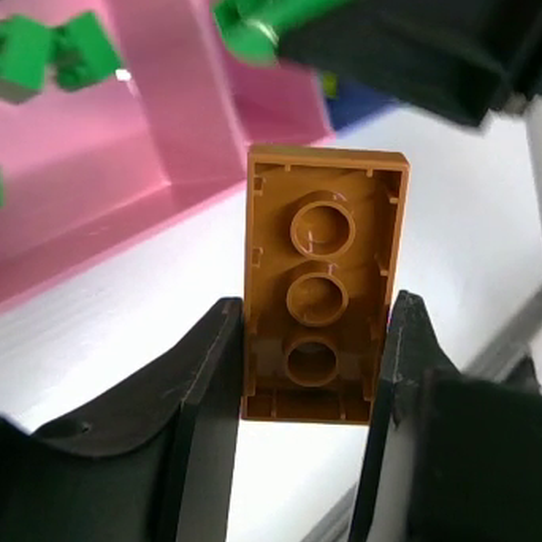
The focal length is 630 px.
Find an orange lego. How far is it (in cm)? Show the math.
Position in the image: (324, 217)
Opposite edges: (247, 282), (392, 288)
Size in the image = √((392 - 247)² + (288 - 282)²) = 145 px
Real size ≈ 3.1 cm
Depth = focal length · real size / size in the image = 630 · 3.1 / 145 = 13.5 cm
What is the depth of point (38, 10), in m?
0.32
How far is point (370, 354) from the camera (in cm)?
14.1
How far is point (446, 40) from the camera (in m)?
0.21
